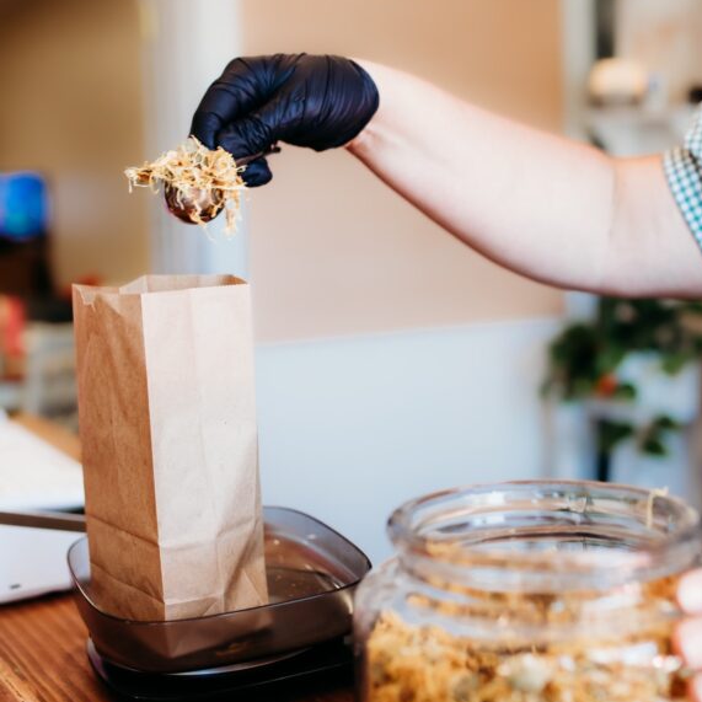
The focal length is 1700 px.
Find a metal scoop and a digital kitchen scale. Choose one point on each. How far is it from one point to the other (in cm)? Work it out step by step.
Metal scoop: at (202, 197), depth ≈ 101.1 cm
Digital kitchen scale: at (218, 676), depth ≈ 94.3 cm
Gap in the image plane ≈ 27.3 cm
Depth gap = 101.1 - 94.3 = 6.8 cm
Total distance = sqrt(gap in the image plane^2 + depth gap^2) = sqrt(27.3^2 + 6.8^2) = 28.1 cm
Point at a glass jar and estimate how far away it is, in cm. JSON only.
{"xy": [539, 694], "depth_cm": 76.6}
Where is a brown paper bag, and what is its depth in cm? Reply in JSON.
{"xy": [169, 445], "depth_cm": 91.6}
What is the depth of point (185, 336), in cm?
91.8
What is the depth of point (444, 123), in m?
1.174
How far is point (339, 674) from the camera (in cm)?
98.8
